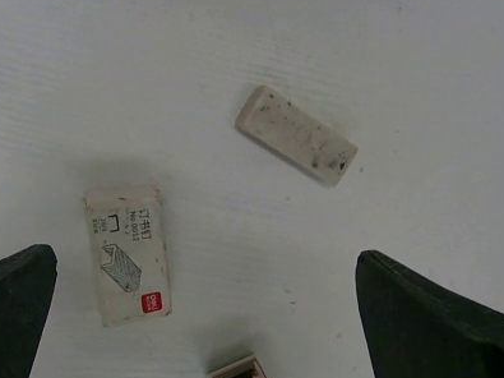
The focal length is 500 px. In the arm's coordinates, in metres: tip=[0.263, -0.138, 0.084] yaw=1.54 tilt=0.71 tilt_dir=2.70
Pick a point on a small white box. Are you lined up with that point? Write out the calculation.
Small white box: pixel (125, 219)
Spot straight below the gripper: (162, 210)
Error right in the picture ≈ -0.015 m
Error up in the picture ≈ -0.002 m
Picture right, in the arm's axes = (cos(yaw), sin(yaw)) = (cos(1.54), sin(1.54)) = (0.031, 1.000)
Picture up, in the arm's axes = (-sin(yaw), cos(yaw)) = (-1.000, 0.031)
Move = error right × picture right + error up × picture up = -0.015 × (0.031, 1.000) + (-0.002) × (-1.000, 0.031) = (0.002, -0.015) m
Target = tip + move = (0.263, -0.138) + (0.002, -0.015) = (0.265, -0.153) m
Length of the move = √(0.002² + (-0.015)²) = 0.015 m
Lined up (within 0.02 m)? 0.015 < 0.02, so yes
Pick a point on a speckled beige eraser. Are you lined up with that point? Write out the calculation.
Speckled beige eraser: pixel (269, 119)
Spot straight below the gripper: (162, 210)
Error right in the picture ≈ 0.046 m
Error up in the picture ≈ 0.035 m
Picture right, in the arm's axes = (cos(yaw), sin(yaw)) = (cos(1.54), sin(1.54)) = (0.031, 1.000)
Picture up, in the arm's axes = (-sin(yaw), cos(yaw)) = (-1.000, 0.031)
Move = error right × picture right + error up × picture up = 0.046 × (0.031, 1.000) + 0.035 × (-1.000, 0.031) = (-0.034, 0.047) m
Target = tip + move = (0.263, -0.138) + (-0.034, 0.047) = (0.229, -0.091) m
Length of the move = √((-0.034)² + 0.047²) = 0.058 m
Lined up (within 0.02 m)? 0.058 ≥ 0.02, so no
